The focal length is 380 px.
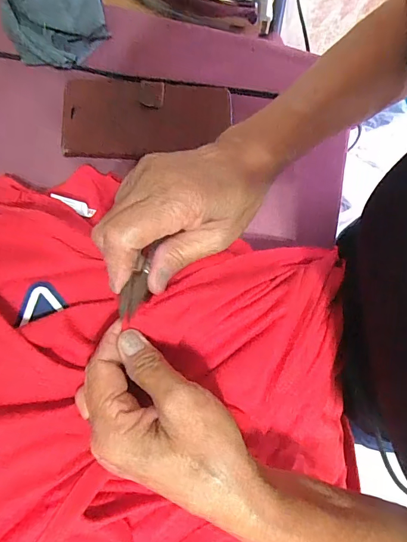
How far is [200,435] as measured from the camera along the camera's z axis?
0.646ft

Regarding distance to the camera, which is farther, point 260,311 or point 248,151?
point 260,311

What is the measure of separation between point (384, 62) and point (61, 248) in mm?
294

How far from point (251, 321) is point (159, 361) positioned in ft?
0.275

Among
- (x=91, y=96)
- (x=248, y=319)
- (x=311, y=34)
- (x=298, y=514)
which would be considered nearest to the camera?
(x=298, y=514)

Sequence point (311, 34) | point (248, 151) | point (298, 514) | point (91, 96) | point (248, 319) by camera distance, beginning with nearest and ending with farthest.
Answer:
point (298, 514)
point (248, 151)
point (248, 319)
point (91, 96)
point (311, 34)

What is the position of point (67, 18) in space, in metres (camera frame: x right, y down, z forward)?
(-0.134, -0.249, 0.379)

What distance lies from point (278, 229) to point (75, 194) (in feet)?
0.689

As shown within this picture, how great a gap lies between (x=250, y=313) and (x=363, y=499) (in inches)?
5.92

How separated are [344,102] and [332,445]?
297 mm

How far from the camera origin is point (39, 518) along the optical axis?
23.3 centimetres

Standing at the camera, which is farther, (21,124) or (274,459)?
(21,124)

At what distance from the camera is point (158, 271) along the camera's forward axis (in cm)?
24.3

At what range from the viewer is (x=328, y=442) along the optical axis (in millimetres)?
336

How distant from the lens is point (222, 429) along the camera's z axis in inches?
7.99

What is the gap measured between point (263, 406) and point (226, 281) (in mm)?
92

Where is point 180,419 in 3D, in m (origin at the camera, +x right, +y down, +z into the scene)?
(-0.011, 0.076, 0.200)

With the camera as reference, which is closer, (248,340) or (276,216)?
(248,340)

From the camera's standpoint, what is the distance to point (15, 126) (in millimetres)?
412

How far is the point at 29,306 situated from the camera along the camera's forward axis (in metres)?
0.270

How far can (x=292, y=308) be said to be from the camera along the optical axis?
11.38 inches

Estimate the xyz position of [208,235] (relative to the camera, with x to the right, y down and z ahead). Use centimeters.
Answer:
(0.3, -2.3, 24.4)

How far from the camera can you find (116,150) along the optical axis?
15.58 inches
